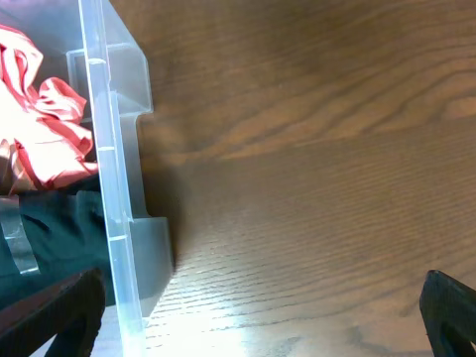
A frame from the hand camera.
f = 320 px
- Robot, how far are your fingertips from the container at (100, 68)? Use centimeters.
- 16.5 centimeters
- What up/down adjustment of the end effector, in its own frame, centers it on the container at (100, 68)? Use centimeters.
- up 5.1 centimeters
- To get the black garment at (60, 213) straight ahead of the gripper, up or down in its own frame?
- down
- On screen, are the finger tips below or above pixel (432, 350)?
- above
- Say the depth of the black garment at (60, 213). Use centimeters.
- 23.4 centimeters
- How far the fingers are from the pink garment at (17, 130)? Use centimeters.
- 26.2 centimeters
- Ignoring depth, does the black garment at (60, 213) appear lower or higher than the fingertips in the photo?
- higher
